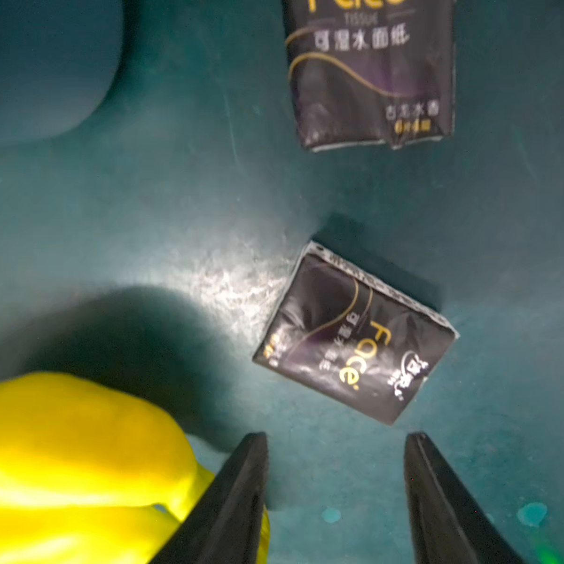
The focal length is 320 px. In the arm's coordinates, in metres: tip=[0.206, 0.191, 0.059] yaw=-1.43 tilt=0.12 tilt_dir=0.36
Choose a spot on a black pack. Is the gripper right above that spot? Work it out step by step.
Black pack: at (371, 51)
Where the gripper would land: (326, 390)
Offset right in the picture ≈ 0.011 m
Offset up in the picture ≈ 0.105 m
Picture right, in the arm's axes = (cos(yaw), sin(yaw)) = (cos(-1.43), sin(-1.43)) = (0.140, -0.990)
Picture up, in the arm's axes = (-sin(yaw), cos(yaw)) = (0.990, 0.140)
Move = offset right × picture right + offset up × picture up = 0.011 × (0.140, -0.990) + 0.105 × (0.990, 0.140) = (0.105, 0.004) m
New position = tip + move = (0.206, 0.191) + (0.105, 0.004) = (0.311, 0.195) m
Length of the move = √(0.105² + 0.004²) = 0.105 m
Lined up (within 0.02 m)? 0.105 ≥ 0.02, so no
